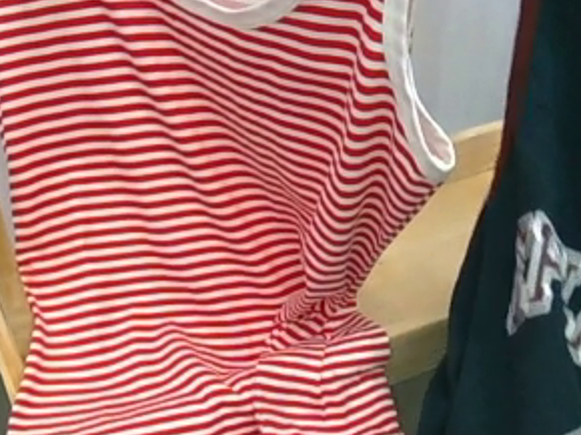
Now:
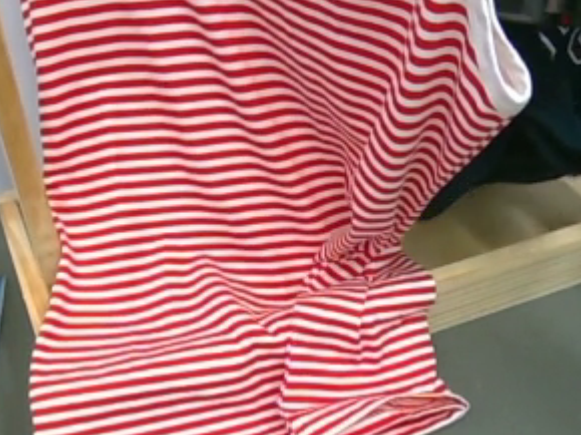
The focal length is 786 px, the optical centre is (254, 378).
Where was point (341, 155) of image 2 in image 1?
[294, 223]
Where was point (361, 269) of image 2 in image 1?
[319, 328]
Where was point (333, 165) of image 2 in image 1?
[287, 233]
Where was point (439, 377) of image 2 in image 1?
[401, 429]
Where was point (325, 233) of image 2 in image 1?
[283, 296]
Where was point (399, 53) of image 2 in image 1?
[338, 130]
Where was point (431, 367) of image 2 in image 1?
[393, 419]
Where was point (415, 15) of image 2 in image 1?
[349, 96]
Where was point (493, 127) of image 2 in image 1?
[425, 193]
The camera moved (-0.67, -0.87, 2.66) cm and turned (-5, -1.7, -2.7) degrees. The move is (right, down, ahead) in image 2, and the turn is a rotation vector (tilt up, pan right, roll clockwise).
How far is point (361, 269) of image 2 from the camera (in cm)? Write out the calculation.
Same point in image 1: (319, 328)
Lens distortion: small
Without the rotation = (319, 328) rotated by (5, 1.7, 2.7) degrees = (347, 262)
Parallax in x = 347 - 361 = -14 px
Pixels from centre = 347 - 254 = 93 px
Depth = (focal length · move right - pixels from centre · move ahead) / parallax = (786 · (-0.67) - 93 · 2.66) / (-14) = (-526.62 - 247.38) / (-14) = -774 / (-14) = 55.3 cm
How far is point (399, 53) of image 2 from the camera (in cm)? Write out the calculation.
Same point in image 1: (338, 130)
Lens distortion: small
Without the rotation = (338, 130) rotated by (5, 1.7, 2.7) degrees = (378, 56)
Parallax in x = 378 - 399 = -21 px
Pixels from centre = 378 - 254 = 124 px
Depth = (focal length · move right - pixels from centre · move ahead) / parallax = (786 · (-0.67) - 124 · 2.66) / (-21) = (-526.62 - 329.84) / (-21) = -856.46 / (-21) = 40.8 cm
